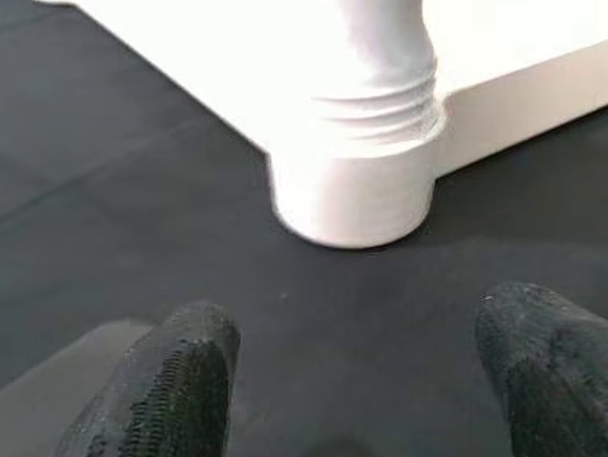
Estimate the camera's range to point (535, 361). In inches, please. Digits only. 3
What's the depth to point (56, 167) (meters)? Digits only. 0.25
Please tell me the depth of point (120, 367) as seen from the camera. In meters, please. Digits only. 0.08
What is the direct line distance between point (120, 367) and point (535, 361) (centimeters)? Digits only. 6
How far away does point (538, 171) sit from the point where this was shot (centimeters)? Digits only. 23
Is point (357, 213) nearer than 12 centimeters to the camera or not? No
